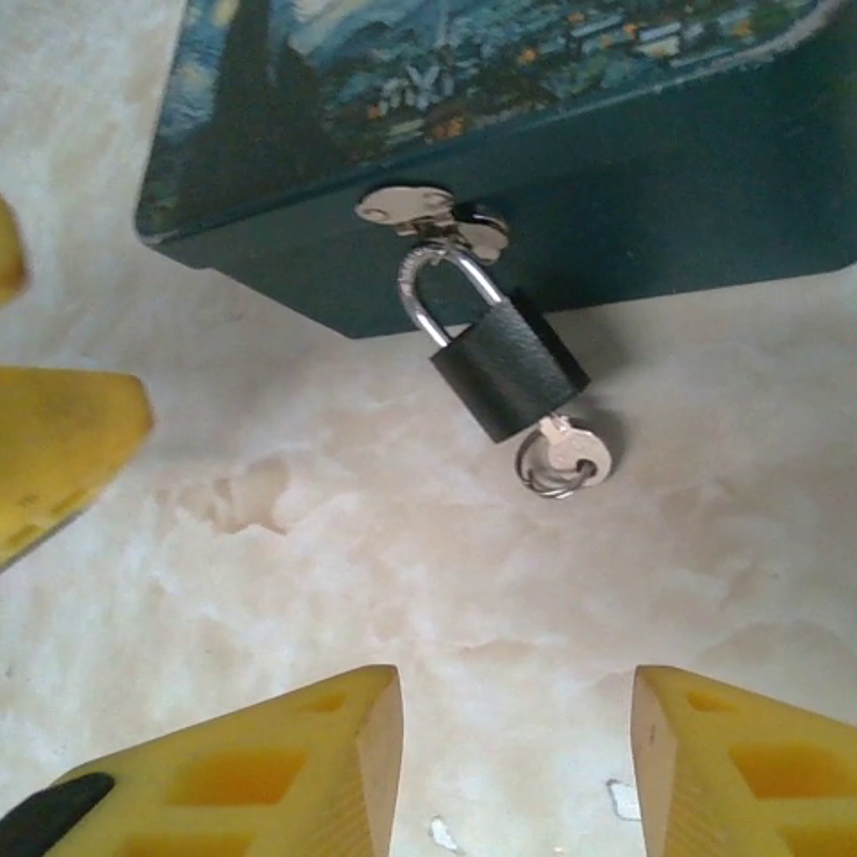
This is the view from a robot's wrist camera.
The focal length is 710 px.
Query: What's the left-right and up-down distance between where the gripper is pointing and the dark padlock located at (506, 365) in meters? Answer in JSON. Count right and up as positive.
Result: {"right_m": -0.002, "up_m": 0.017}
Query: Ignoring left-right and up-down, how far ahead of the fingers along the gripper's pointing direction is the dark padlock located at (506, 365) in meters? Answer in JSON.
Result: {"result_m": 0.082}
